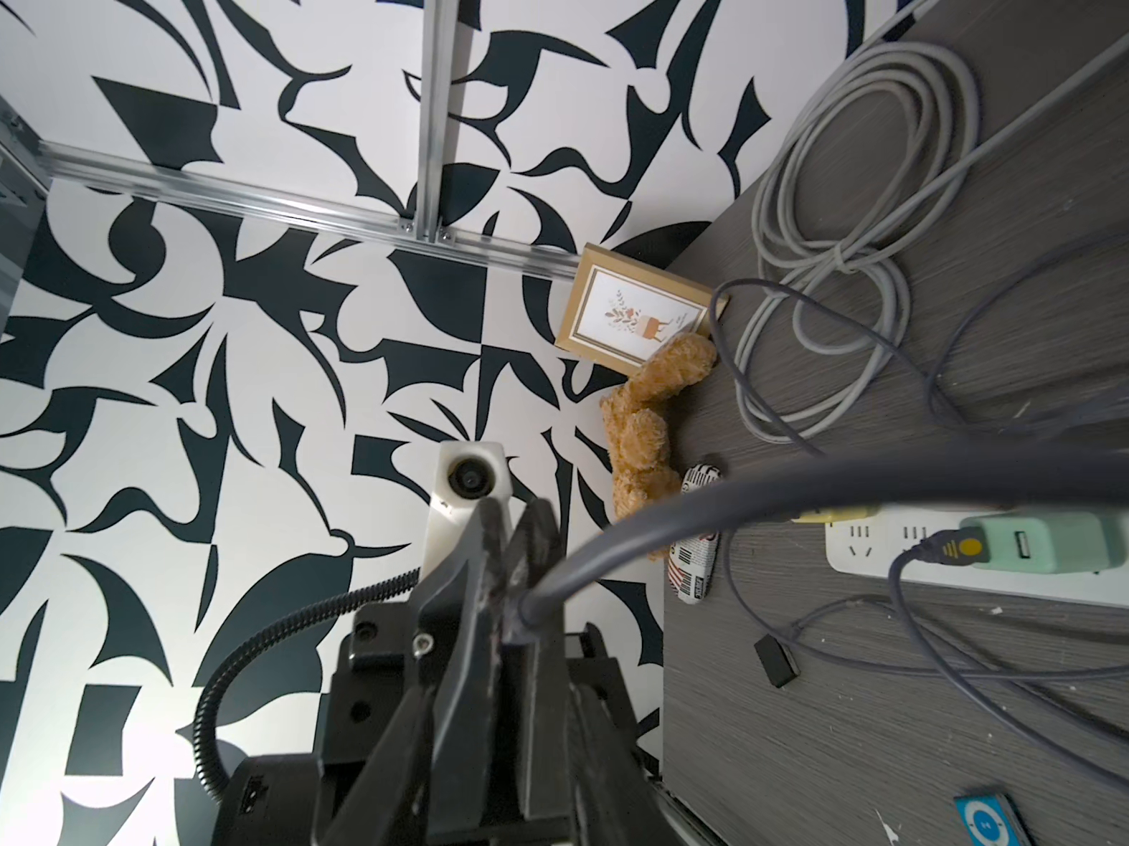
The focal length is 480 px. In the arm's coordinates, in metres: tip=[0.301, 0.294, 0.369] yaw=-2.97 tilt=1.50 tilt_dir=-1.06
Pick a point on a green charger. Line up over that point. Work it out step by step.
Green charger: at (1036, 543)
Where the gripper would land: (545, 711)
Gap right in the image ≈ -0.047 m (measured in the arm's xy plane; from this camera angle, the point appears right of the landing spot)
Gap up in the image ≈ 0.099 m
Image right, in the arm's axes = (cos(yaw), sin(yaw)) = (cos(-2.97), sin(-2.97)) = (-0.985, -0.171)
Image up, in the arm's axes = (-sin(yaw), cos(yaw)) = (0.171, -0.985)
Move = gap right × image right + gap up × image up = -0.047 × (-0.985, -0.171) + 0.099 × (0.171, -0.985) = (0.063, -0.089) m
Goal = tip + move = (0.301, 0.294) + (0.063, -0.089) = (0.364, 0.205) m
Distance to move = √(0.063² + (-0.089)²) = 0.109 m
Already lined up (within 0.02 m)? 0.109 ≥ 0.02, so no
